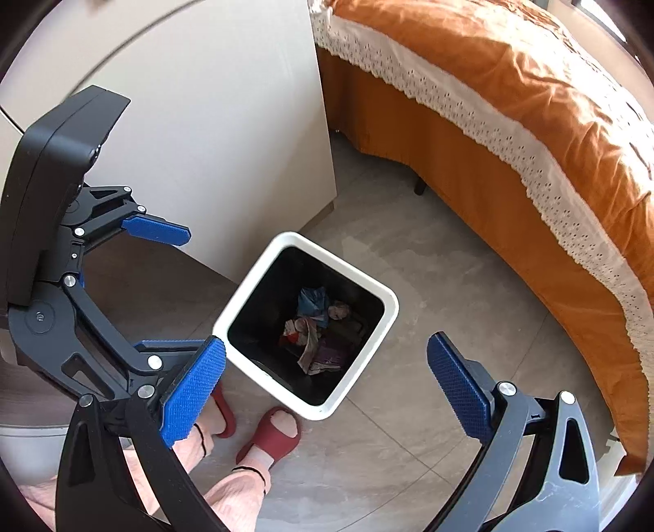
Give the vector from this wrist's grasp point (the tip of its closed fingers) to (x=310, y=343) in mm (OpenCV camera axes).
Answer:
(-31, 116, 371)

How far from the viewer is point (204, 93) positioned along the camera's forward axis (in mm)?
201

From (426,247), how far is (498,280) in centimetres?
23.9

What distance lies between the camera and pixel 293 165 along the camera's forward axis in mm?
415

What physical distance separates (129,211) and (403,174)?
29.32 inches

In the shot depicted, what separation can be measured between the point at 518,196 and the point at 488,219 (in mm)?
125

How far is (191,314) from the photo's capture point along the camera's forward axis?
655mm

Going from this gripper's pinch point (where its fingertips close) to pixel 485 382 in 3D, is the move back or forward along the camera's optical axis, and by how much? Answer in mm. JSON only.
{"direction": "back", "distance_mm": 59}

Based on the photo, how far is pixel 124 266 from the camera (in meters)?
0.740

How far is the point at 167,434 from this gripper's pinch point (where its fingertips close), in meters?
0.092

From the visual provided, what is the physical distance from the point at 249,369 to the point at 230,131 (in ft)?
1.047

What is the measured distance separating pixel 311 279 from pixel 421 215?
373mm

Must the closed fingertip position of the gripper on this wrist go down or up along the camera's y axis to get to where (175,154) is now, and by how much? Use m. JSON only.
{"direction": "up", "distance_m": 0.170}

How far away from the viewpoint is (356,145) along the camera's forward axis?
1.968ft

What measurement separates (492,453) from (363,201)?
711 millimetres

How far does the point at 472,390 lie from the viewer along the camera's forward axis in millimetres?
68

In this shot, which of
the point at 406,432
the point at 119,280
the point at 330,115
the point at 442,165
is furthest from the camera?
the point at 119,280

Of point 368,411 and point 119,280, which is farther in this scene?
point 119,280

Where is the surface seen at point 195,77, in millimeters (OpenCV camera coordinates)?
(-134, -199, 177)

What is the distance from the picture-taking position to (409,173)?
723 mm

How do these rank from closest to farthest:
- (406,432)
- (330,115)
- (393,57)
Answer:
(393,57)
(406,432)
(330,115)

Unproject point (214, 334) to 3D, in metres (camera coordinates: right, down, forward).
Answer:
(-0.160, 0.095, 0.333)

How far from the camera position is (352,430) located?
523 mm

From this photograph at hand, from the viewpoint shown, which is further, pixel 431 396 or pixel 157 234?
pixel 431 396

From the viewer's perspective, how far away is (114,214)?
0.410ft

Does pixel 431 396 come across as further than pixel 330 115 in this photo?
No

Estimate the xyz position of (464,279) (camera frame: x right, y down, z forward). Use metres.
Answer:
(0.378, 0.029, 0.603)
